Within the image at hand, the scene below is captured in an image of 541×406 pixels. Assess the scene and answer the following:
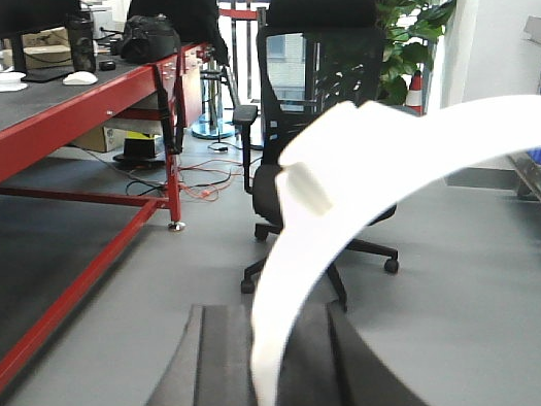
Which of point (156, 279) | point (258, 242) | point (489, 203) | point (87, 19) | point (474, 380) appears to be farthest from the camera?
point (489, 203)

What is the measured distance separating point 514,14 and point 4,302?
2406mm

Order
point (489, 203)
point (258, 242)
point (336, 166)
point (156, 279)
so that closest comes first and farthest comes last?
point (336, 166)
point (156, 279)
point (258, 242)
point (489, 203)

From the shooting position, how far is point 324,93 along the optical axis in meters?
2.006

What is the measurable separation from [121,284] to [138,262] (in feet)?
0.521

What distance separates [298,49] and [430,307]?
1.073 meters

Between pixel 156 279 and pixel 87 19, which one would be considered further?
pixel 156 279

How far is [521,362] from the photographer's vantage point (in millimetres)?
1594

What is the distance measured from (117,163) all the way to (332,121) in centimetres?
306.7

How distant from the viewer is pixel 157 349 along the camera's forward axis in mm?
1647

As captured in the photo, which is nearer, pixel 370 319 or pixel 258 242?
pixel 370 319

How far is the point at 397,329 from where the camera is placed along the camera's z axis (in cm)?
173.3

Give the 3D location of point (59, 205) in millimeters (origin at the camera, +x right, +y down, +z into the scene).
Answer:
(-1060, 13, 2565)

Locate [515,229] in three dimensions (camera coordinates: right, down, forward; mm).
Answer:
(1097, 118, 2314)

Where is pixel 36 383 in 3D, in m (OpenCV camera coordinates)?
(-0.697, 0.540, 1.527)

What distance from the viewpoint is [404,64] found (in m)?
2.825

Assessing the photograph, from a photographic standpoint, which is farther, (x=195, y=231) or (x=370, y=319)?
(x=195, y=231)

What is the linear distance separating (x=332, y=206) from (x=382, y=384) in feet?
0.097

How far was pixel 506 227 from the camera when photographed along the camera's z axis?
2.334 metres

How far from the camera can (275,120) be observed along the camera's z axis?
2024 mm

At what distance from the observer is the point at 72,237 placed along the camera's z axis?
226.6 cm

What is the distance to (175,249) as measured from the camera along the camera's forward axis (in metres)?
2.198

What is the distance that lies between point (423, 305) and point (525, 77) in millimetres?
1260
